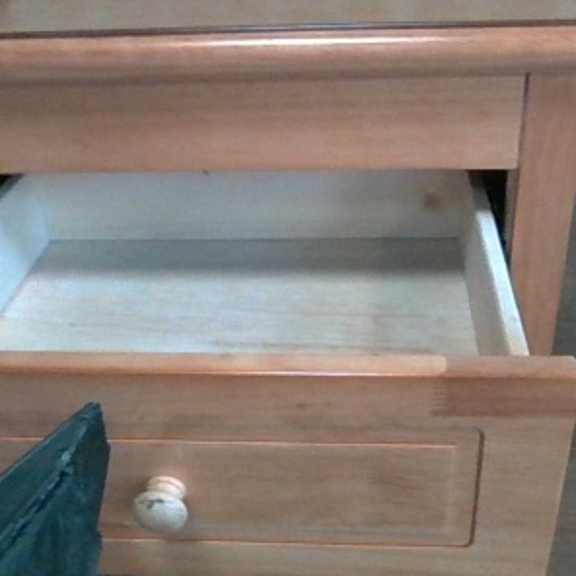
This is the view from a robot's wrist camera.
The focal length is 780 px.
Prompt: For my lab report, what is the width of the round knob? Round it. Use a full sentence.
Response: The estimated width of the round knob is 2 cm.

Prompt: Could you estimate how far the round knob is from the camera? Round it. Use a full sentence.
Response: The picture puts the round knob at a depth of 35 cm.

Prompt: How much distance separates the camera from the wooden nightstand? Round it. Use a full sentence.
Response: The picture puts the wooden nightstand at a depth of 61 cm.

